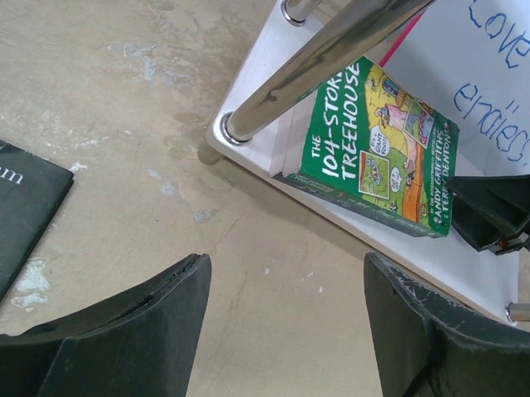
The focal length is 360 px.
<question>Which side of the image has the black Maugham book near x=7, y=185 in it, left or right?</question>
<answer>left</answer>
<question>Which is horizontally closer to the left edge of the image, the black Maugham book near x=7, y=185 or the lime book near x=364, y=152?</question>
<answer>the black Maugham book</answer>
